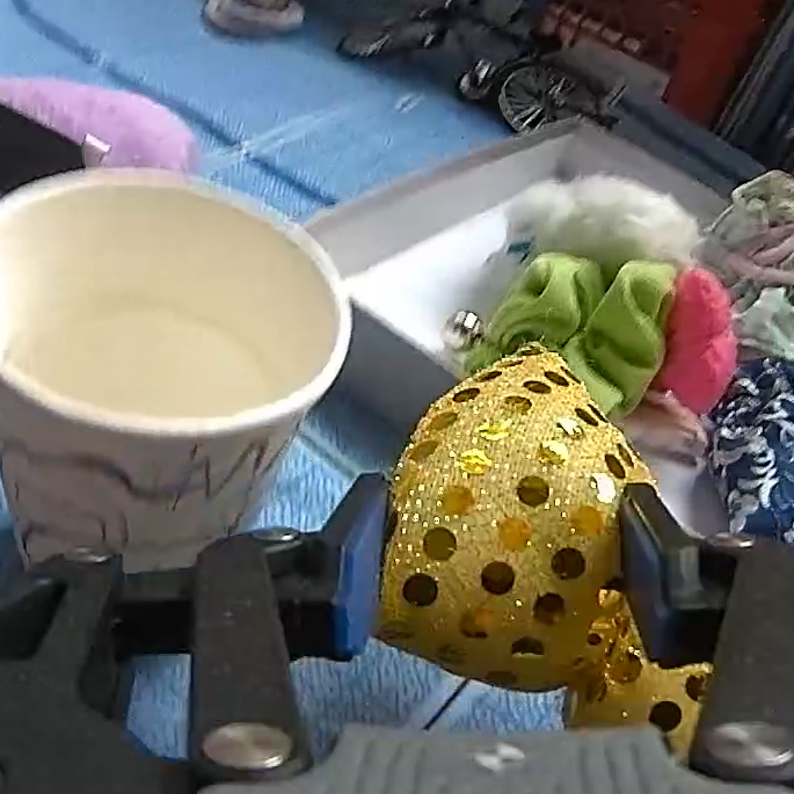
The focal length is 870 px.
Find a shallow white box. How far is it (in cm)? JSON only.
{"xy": [412, 245], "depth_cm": 35.1}
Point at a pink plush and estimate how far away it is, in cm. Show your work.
Position in the image: (701, 349)
Edges: (685, 406), (717, 279)
Apparent span = sqrt((717 - 685)^2 + (406 - 279)^2) = 131 px
Real span ≈ 4.3 cm
Distance = focal length * real span / apparent span = 870 * 4.3 / 131 = 28.6 cm
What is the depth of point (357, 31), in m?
0.532
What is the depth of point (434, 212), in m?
0.358
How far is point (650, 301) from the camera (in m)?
0.280
